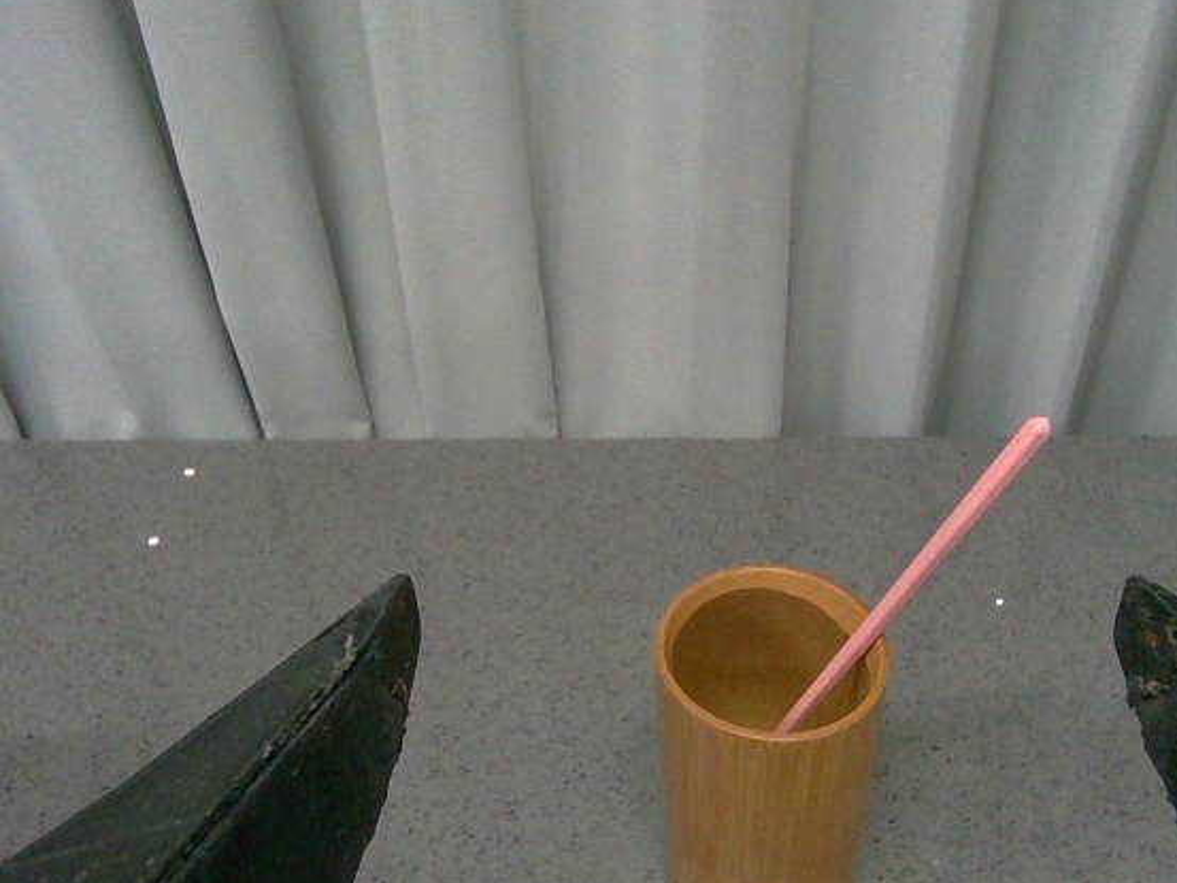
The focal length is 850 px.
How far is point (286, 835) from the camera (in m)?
0.07
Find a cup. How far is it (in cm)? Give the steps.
Position in the image: (763, 803)
Edge pixels: (662, 737), (875, 737)
Size in the image = 875 - 662 = 213 px
Physical size ≈ 7.4 cm
Distance = focal length × physical size / size in the image = 850 × 7.4 / 213 = 29.5 cm
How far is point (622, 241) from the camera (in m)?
0.58
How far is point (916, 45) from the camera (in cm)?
52.5
